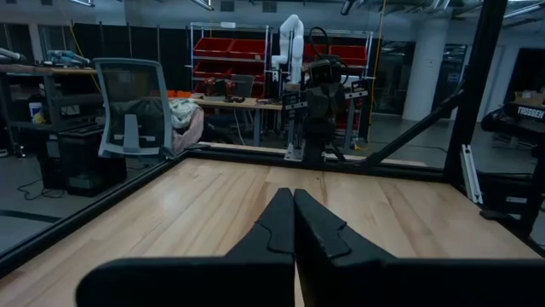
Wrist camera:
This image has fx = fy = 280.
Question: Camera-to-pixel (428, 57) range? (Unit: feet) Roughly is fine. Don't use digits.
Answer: fifteen feet

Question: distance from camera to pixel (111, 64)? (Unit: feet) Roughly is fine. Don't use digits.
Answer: six feet

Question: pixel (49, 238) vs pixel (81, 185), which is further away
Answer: pixel (81, 185)

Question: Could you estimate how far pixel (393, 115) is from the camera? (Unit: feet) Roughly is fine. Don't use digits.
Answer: seventeen feet

